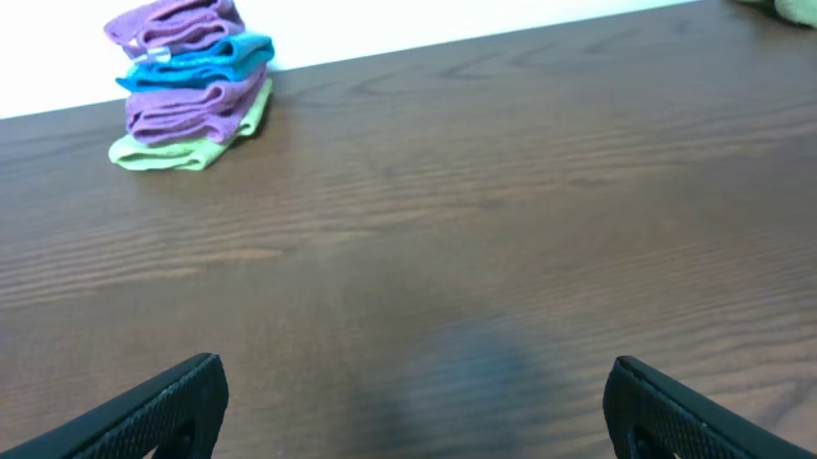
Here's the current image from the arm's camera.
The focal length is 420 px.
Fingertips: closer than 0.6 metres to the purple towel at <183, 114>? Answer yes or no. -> yes
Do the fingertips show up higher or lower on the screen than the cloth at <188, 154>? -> lower
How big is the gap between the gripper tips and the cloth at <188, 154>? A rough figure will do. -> 0.40 metres
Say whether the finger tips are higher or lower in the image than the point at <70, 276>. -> lower
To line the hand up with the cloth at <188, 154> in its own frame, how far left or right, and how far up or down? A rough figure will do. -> 0.22 metres to the left and 0.04 metres down
